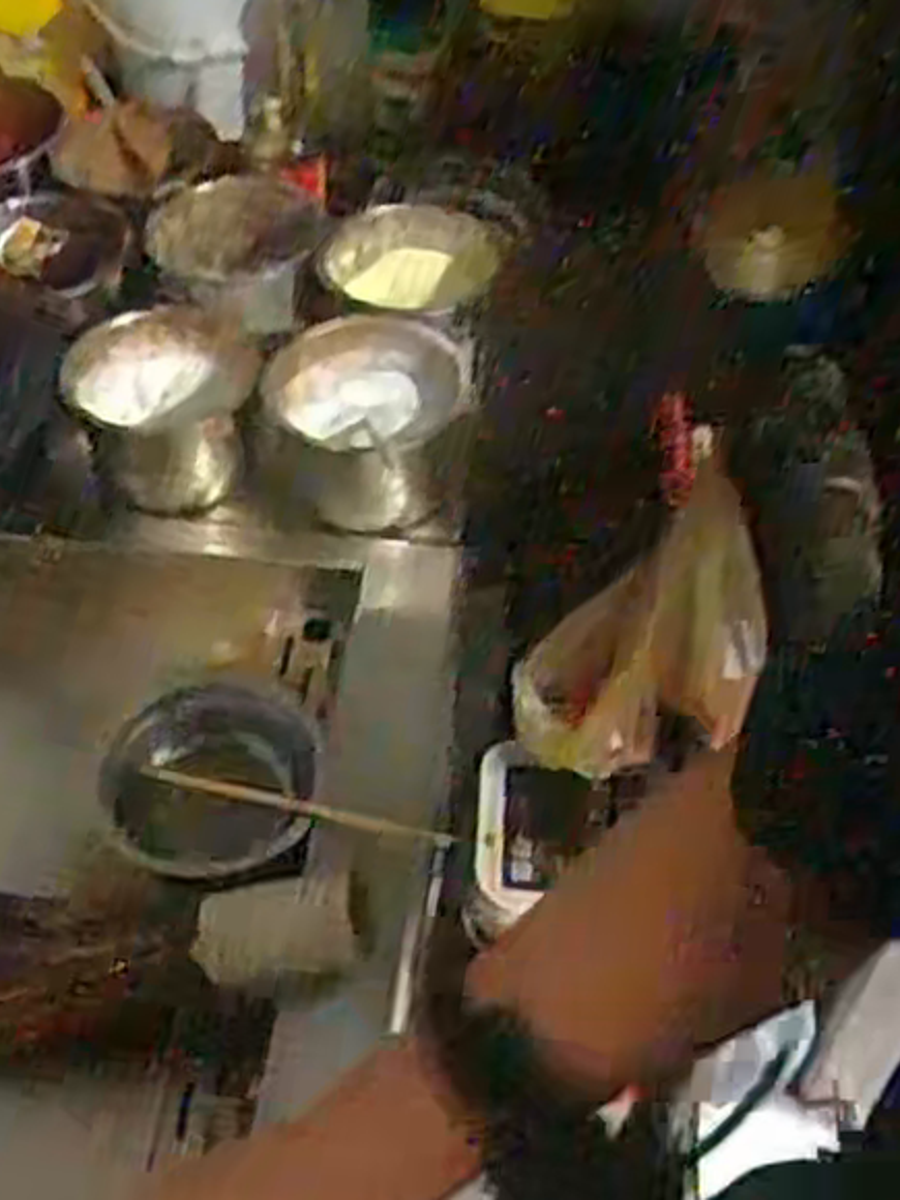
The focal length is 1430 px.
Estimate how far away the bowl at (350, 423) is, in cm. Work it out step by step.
Edge pixels: (254, 423), (469, 423)
Physical size ≈ 14.4 cm
Apparent size = 469 - 254 = 215 px
Distance = focal length × physical size / apparent size = 1430 × 14.4 / 215 = 95.8 cm
